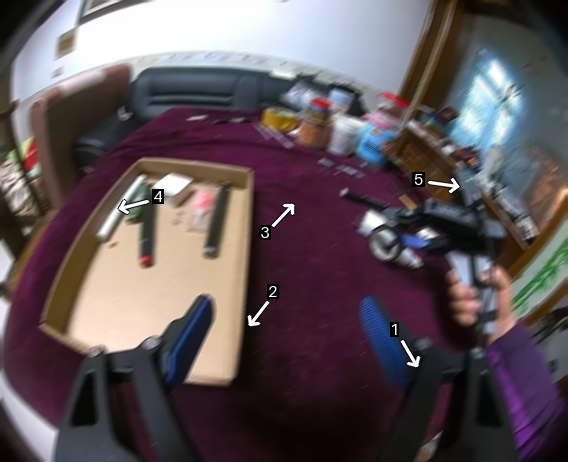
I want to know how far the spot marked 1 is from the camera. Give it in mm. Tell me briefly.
About 60 millimeters.
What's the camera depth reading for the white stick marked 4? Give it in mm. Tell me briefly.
The camera is 238 millimeters from the white stick marked 4.
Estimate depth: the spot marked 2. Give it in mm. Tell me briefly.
About 205 millimeters from the camera.
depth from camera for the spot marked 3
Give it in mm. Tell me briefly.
The depth is 354 millimeters.
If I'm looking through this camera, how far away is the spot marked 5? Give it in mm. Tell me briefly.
Looks like 225 millimeters.
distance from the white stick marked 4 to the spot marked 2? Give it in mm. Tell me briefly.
Just about 236 millimeters.
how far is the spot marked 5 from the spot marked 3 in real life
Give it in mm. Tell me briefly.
roughly 260 millimeters
